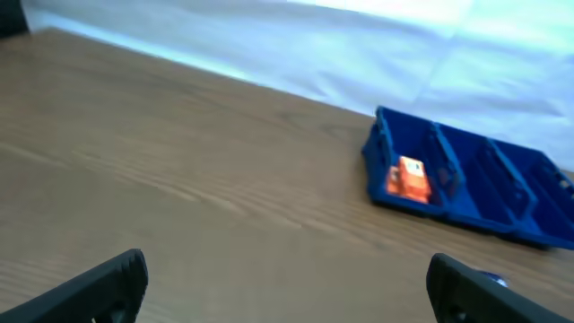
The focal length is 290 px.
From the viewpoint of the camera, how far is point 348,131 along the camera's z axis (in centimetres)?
56.2

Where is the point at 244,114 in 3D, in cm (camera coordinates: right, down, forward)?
(-6.6, -8.7, 52.6)

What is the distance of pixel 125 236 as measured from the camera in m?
0.30

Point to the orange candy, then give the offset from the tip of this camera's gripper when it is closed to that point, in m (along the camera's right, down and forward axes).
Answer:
(410, 179), offset (0.182, -0.011, 0.311)

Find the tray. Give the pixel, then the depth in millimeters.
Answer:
(502,211), 408 millimeters

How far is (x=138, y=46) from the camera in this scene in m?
0.62

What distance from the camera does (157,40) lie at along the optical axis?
60.4 centimetres

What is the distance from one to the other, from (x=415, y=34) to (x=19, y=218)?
2.032 feet

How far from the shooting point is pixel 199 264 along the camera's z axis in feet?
0.96

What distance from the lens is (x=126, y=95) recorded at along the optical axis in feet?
1.61

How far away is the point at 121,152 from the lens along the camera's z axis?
0.39 meters

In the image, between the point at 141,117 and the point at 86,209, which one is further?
the point at 141,117

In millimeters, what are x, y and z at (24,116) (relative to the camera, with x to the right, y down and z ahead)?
(-357, -64, 401)

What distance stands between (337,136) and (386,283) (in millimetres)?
283

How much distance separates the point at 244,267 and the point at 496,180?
39.6 centimetres

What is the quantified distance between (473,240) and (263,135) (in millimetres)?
348

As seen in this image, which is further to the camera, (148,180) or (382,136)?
(382,136)

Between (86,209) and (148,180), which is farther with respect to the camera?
(148,180)

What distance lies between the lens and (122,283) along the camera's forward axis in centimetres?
8.7
